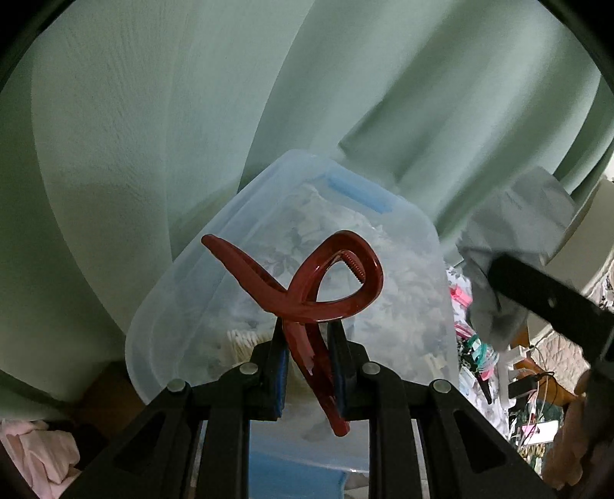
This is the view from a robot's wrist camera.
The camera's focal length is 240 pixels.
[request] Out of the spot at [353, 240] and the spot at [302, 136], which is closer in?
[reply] The spot at [353, 240]
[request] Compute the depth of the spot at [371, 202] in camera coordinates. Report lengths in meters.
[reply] Roughly 0.297 m
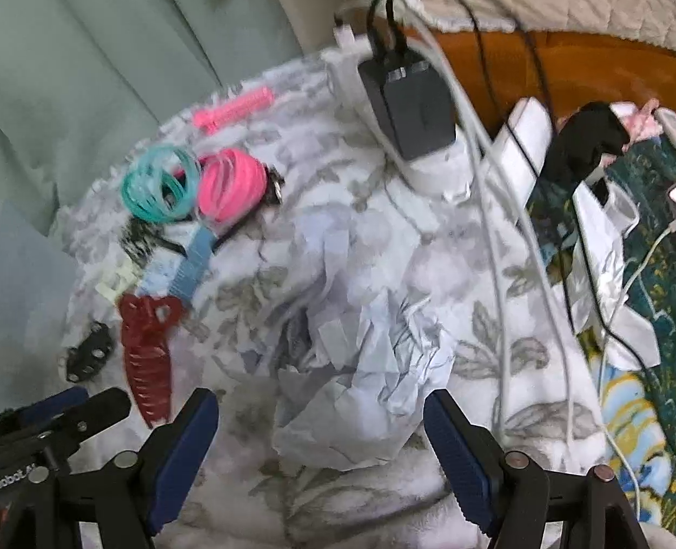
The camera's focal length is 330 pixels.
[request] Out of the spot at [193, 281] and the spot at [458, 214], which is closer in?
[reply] The spot at [458, 214]
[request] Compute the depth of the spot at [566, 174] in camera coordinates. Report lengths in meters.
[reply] Roughly 0.251 m
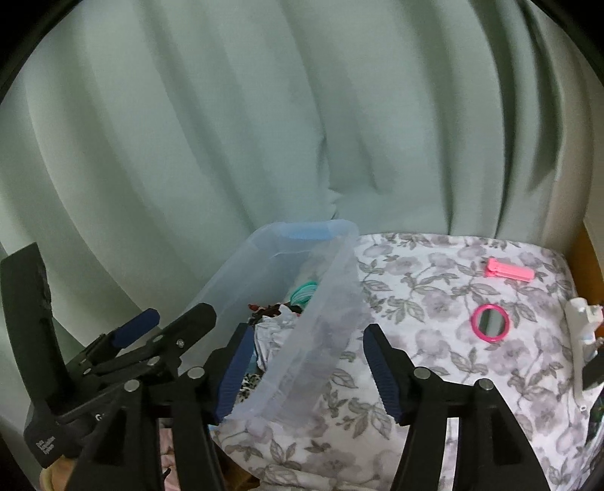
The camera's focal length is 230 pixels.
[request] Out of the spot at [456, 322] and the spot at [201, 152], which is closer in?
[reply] The spot at [456, 322]
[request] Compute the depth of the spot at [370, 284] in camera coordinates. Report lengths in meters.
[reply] Roughly 0.449 m
